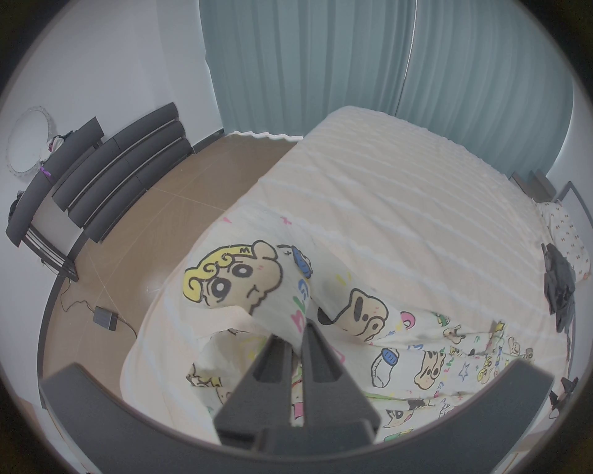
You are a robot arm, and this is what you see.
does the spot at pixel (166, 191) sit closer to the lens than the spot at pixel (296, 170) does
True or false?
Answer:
false
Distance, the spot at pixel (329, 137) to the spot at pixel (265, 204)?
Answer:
about 37.4 centimetres
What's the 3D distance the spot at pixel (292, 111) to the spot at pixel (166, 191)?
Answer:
about 126.0 centimetres
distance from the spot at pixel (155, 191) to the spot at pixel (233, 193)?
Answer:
about 75.1 centimetres
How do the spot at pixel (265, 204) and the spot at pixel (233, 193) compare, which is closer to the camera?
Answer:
the spot at pixel (265, 204)
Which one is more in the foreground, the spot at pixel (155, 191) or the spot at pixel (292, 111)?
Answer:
the spot at pixel (155, 191)
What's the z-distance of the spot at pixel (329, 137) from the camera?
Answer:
about 48.0 centimetres
